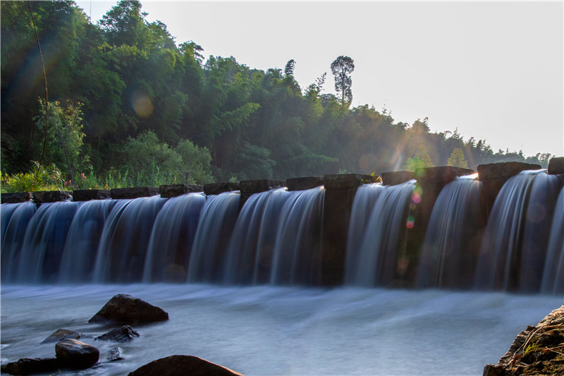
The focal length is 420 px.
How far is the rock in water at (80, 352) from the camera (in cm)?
323.4
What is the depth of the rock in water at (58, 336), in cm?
400.8
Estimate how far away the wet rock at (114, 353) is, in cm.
348.6
